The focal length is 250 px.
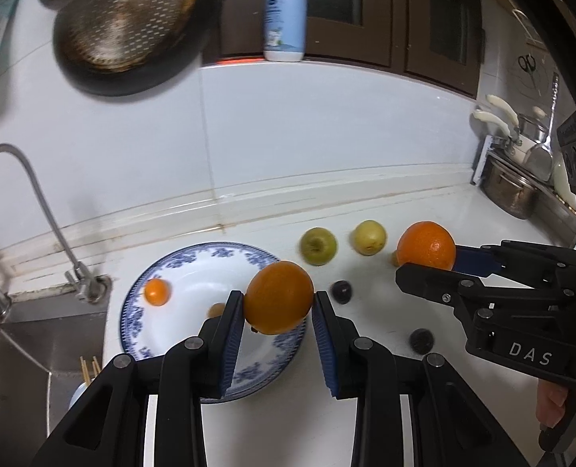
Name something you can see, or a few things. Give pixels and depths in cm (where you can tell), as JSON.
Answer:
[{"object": "curved tap", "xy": [44, 204]}, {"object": "blue-patterned plate", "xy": [185, 280], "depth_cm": 28.8}, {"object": "small mandarin", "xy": [157, 292], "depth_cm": 24.7}, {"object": "sink", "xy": [33, 347]}]

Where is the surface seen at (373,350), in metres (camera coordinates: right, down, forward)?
(0.030, 0.040, 0.074)

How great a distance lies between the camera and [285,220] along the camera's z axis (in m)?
0.400

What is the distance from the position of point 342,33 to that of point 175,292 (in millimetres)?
488

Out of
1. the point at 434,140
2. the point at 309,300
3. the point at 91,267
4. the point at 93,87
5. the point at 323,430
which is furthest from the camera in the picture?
the point at 434,140

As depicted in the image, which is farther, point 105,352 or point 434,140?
point 434,140

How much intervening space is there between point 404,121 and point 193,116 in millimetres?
368

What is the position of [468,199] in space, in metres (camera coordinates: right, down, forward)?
(0.465, -0.088, 0.501)

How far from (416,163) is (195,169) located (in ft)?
1.463

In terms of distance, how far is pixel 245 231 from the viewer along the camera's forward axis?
1.236 ft

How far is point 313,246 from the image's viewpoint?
11.89 inches

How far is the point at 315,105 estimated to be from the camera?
0.329m

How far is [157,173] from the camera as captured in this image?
306mm

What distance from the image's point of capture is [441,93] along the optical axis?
1.243ft

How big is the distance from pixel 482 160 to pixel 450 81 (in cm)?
23.8

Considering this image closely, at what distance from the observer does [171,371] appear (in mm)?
60

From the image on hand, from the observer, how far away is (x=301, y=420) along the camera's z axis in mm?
169

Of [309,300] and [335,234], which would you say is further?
[335,234]
